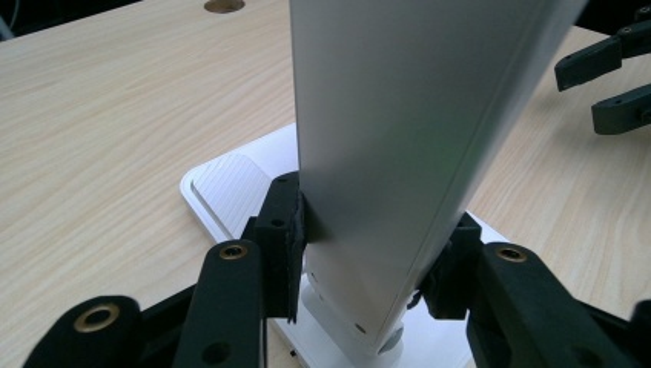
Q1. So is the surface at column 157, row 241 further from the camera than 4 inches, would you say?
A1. yes

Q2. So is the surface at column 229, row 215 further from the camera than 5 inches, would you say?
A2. yes

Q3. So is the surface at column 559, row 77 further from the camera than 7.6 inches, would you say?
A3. yes

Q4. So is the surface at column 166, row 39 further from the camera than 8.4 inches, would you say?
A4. yes

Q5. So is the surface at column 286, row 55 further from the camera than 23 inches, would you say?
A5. no

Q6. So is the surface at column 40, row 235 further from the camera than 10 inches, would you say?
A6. no

